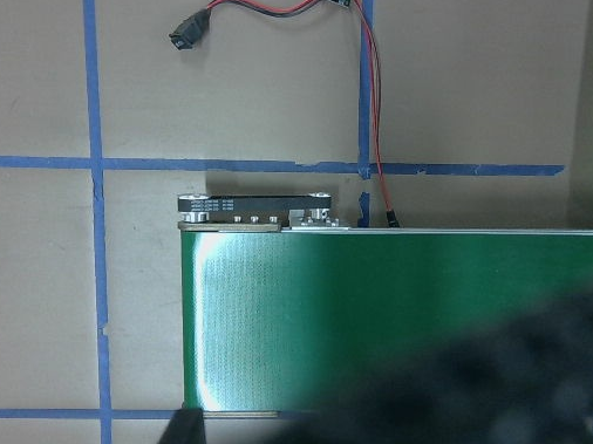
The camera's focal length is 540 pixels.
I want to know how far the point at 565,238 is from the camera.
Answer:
42 cm
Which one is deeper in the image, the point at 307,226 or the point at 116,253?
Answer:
the point at 116,253
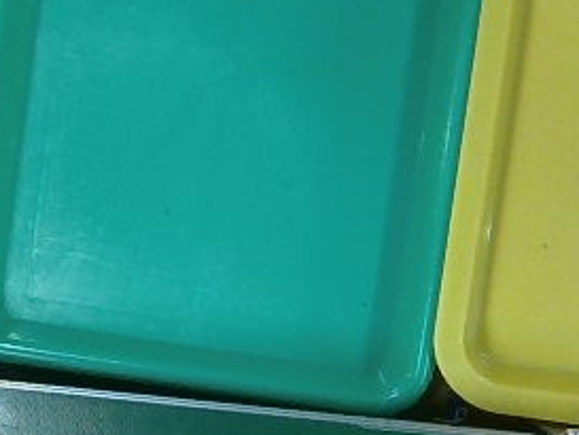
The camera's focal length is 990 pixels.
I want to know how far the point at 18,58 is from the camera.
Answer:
53 cm
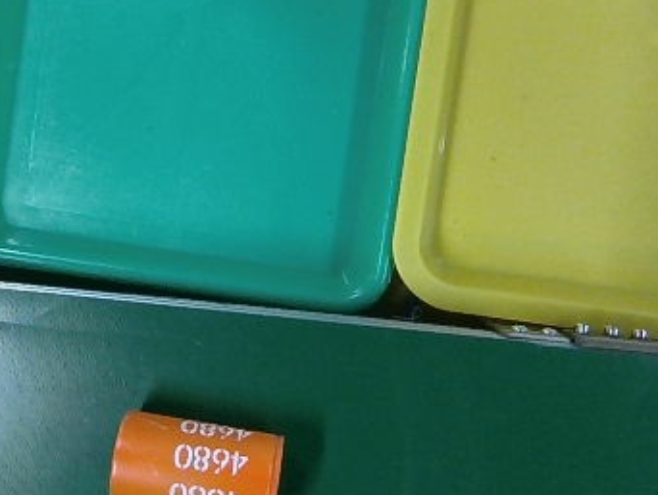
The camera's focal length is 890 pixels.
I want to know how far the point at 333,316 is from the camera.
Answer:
46 cm
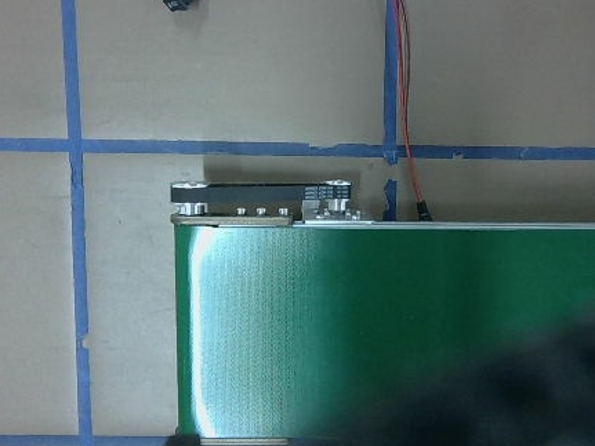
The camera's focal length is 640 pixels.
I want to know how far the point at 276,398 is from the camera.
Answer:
44 cm
